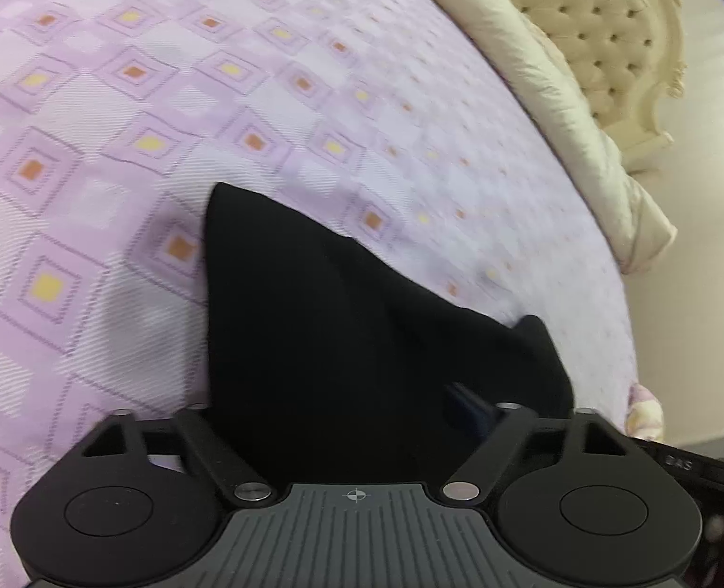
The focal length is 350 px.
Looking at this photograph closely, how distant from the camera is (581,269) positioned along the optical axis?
1.931ft

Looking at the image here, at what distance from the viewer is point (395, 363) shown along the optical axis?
0.576 ft

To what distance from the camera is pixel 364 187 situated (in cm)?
22.8

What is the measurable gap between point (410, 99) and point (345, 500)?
13.93 inches

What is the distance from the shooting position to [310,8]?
0.859 feet

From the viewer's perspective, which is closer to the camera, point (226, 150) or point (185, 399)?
point (185, 399)

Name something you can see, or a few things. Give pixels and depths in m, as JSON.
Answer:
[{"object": "cloth", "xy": [312, 346], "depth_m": 0.135}]

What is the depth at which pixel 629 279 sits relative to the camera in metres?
1.049

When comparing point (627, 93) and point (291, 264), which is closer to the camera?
point (291, 264)

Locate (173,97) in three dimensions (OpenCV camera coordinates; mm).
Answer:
(-102, -108, 148)

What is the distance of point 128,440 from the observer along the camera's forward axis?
0.227 ft

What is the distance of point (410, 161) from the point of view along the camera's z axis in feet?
0.908

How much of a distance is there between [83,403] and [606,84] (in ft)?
6.183

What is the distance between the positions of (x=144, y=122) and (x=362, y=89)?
195 millimetres

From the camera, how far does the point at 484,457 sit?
6.9 cm

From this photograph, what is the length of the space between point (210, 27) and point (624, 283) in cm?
145.0

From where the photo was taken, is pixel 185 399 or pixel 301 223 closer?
pixel 185 399

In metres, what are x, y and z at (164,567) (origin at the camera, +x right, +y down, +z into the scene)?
(-0.030, 0.042, 0.034)
